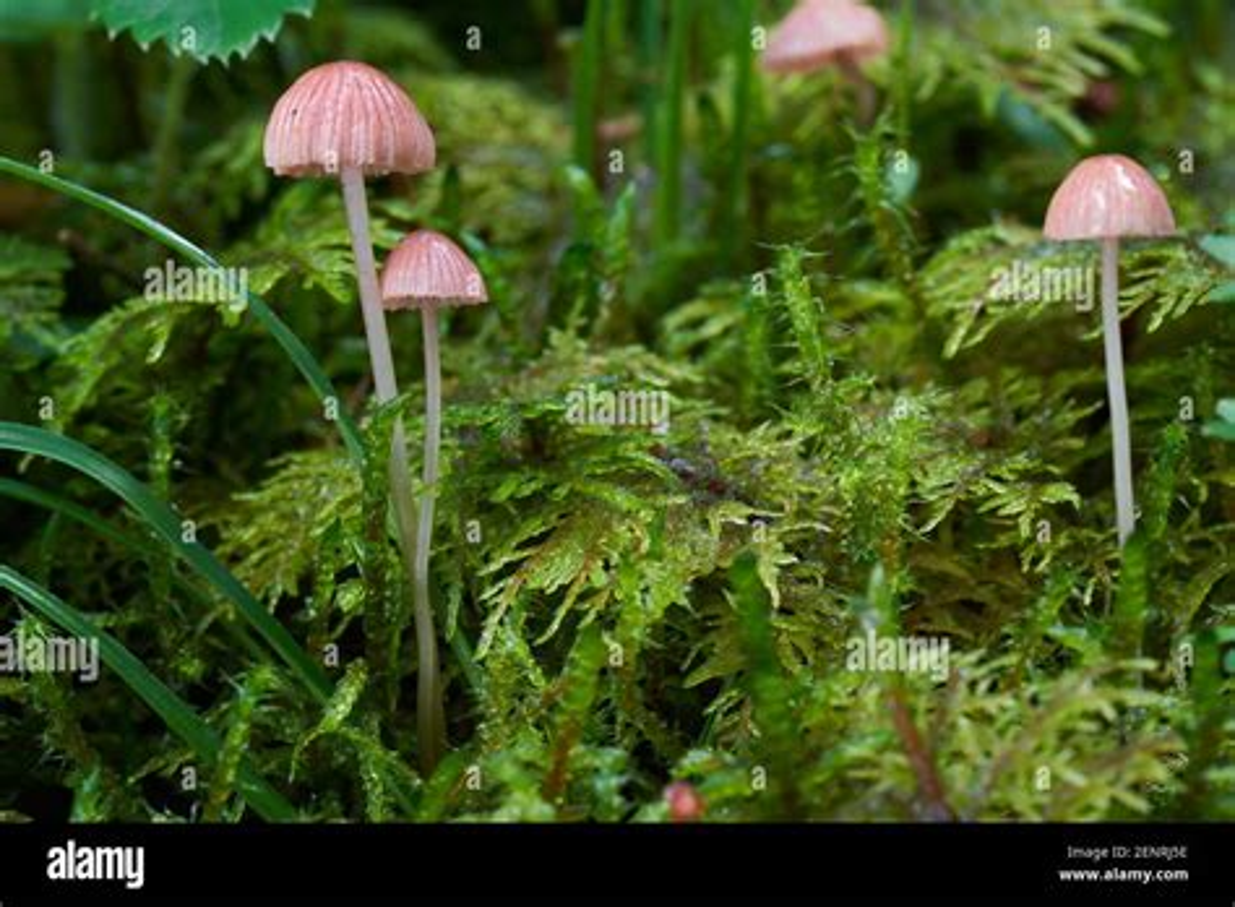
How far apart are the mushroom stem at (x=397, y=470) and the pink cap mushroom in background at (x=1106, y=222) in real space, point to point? Around 0.067 metres
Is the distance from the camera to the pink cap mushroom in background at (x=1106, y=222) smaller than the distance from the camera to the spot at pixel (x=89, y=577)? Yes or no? Yes
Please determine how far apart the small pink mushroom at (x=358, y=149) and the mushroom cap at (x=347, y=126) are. Around 0.002 metres
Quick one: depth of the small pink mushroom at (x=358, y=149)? Around 0.178 metres
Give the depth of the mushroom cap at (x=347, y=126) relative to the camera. Around 0.177 metres
